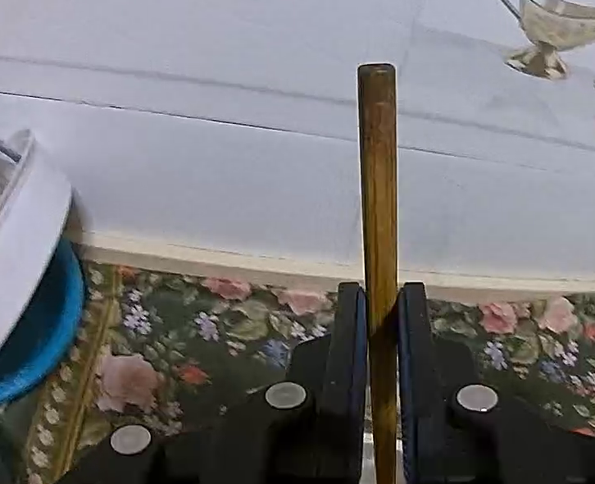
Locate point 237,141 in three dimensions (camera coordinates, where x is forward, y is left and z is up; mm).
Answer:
(364, 45, 72)

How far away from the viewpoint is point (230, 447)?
0.071 m

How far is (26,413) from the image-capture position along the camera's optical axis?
0.326m

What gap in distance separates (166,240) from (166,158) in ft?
0.282

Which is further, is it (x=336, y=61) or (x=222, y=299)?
(x=222, y=299)

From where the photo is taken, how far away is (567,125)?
1.136ft

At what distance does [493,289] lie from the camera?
459 mm

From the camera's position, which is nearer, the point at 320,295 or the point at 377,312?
the point at 377,312

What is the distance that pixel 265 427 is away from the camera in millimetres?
75

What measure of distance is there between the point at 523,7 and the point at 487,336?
0.307m

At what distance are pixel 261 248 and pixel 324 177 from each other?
9.2cm

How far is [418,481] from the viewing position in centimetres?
6.7

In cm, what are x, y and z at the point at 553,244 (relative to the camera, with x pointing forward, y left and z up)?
(43.8, -24.3, -0.8)

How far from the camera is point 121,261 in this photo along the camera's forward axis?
0.432m

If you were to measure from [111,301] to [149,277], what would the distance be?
41 millimetres

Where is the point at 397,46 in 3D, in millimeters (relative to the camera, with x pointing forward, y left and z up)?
(310, -64, 129)

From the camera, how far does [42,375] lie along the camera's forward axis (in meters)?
0.312

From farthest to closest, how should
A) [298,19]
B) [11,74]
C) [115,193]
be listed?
[115,193] > [11,74] > [298,19]

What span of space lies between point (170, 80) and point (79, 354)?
223mm

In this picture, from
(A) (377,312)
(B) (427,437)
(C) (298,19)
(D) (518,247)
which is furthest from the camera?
(D) (518,247)

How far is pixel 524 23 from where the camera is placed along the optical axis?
0.292 m

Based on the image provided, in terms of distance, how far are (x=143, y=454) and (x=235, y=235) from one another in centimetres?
36.1

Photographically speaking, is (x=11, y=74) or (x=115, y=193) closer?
(x=11, y=74)
